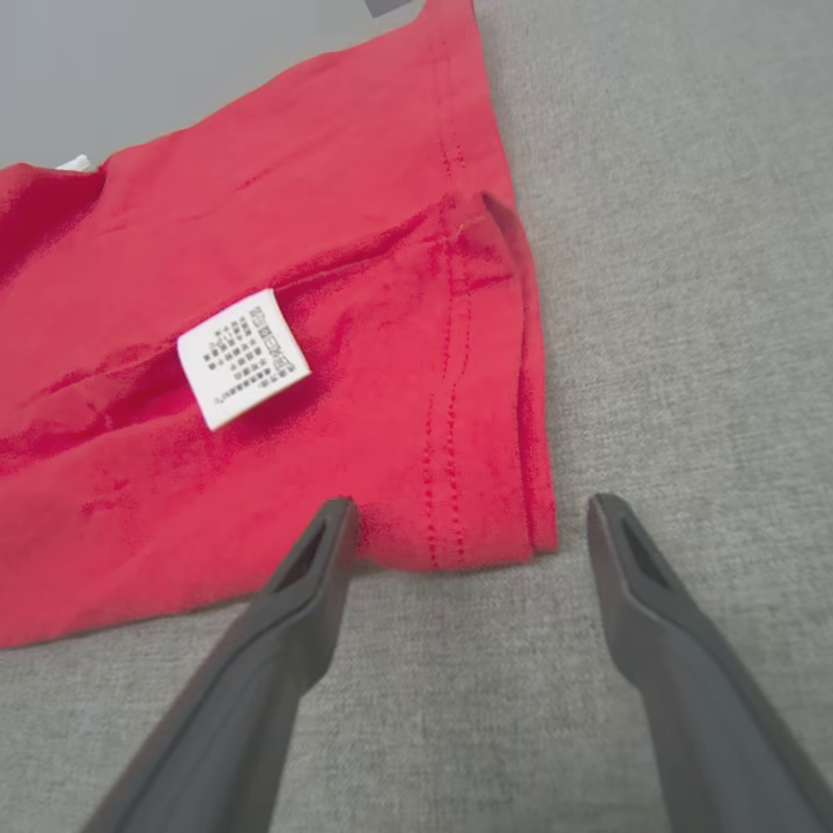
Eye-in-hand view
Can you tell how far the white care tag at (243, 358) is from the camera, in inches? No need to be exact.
5 in
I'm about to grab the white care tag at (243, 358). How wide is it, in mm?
25 mm
